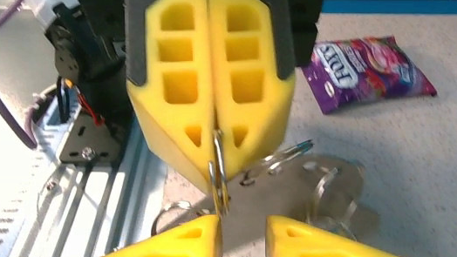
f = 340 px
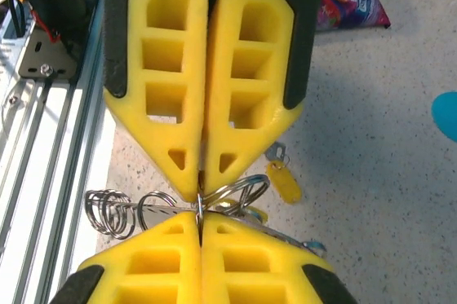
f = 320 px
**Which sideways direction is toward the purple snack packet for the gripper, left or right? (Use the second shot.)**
right

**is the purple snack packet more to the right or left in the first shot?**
right

